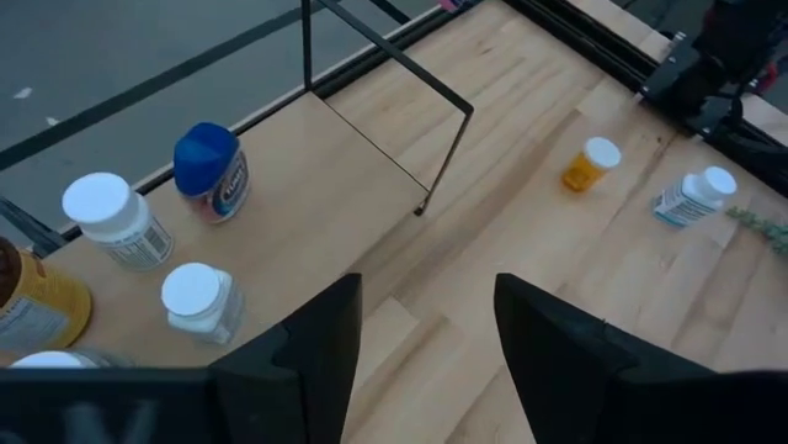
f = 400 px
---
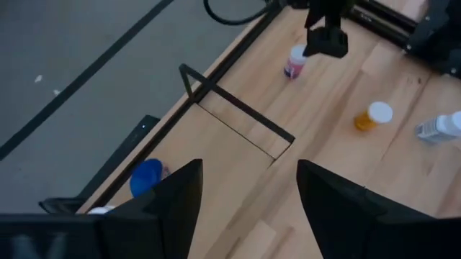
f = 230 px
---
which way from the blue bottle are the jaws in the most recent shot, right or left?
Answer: right
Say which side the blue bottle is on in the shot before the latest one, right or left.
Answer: left
